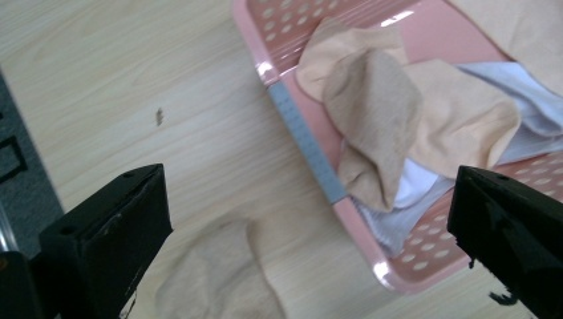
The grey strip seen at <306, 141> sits 16.8 cm from the camera.
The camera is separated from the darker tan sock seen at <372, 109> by 20.6 cm.
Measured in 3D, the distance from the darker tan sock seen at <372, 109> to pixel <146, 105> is 19.4 cm.
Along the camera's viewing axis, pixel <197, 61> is 26.2 cm out.
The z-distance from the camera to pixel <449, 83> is 23.1 cm.
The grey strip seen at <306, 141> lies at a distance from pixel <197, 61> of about 15.2 cm.
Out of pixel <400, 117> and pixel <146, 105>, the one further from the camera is pixel <146, 105>.
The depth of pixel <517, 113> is 21.7 cm.
